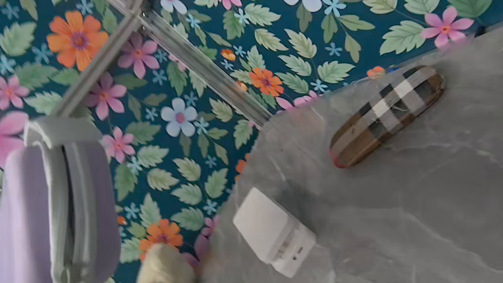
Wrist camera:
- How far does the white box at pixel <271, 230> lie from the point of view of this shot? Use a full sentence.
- In this image, the depth of the white box at pixel <271, 230> is roughly 44.2cm.
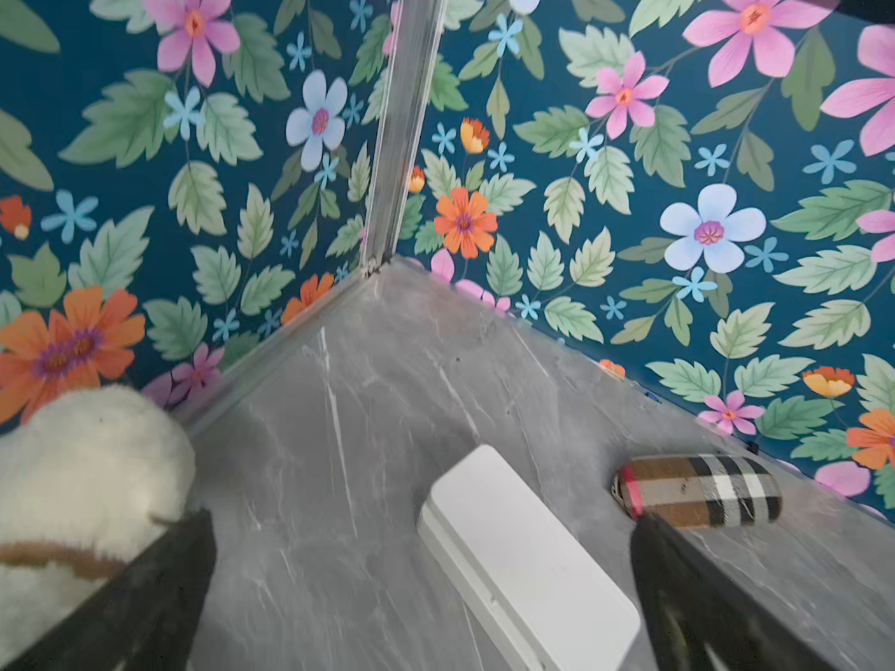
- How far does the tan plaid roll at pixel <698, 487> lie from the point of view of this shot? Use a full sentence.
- In this image, the depth of the tan plaid roll at pixel <698, 487> is roughly 36.8cm.
